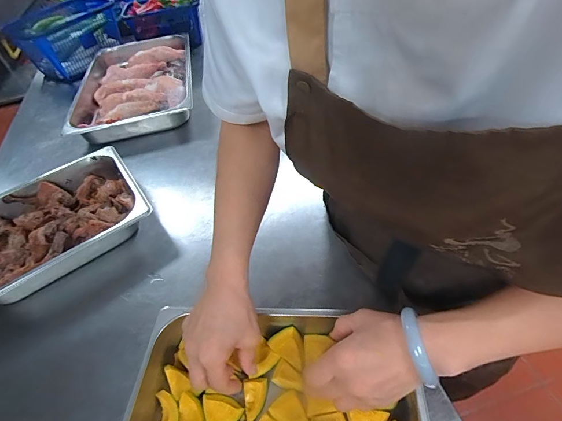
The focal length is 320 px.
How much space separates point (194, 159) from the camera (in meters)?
0.743

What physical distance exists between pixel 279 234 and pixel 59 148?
2.165ft

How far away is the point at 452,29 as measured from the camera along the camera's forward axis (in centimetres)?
16.2

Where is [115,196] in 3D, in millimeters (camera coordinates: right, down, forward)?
(-332, -29, 644)

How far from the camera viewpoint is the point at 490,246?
247 millimetres

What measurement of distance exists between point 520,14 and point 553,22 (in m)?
0.014

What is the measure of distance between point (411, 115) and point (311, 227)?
379mm

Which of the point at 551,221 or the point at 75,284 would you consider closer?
the point at 551,221

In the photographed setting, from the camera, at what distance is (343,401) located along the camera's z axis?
1.053 ft

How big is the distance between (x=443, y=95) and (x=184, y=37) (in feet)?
3.459

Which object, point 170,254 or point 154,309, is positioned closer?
point 154,309

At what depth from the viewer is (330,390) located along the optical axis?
32.1 cm

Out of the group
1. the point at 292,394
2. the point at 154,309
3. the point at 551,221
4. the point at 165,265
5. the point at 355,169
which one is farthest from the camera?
the point at 165,265

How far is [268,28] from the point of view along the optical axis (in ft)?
0.795

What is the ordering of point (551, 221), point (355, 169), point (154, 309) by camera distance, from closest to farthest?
point (551, 221)
point (355, 169)
point (154, 309)

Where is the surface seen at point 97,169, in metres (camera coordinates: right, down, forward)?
(-0.400, -0.090, 0.699)

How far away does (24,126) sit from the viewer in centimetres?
89.3

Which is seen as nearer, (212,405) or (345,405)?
(345,405)

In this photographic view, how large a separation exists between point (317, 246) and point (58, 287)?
0.456 m

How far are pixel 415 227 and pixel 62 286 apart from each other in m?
0.587

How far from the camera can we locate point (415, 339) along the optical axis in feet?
0.952

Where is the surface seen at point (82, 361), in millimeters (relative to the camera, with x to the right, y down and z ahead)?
(-287, 219, 465)

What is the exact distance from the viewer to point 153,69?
3.327ft
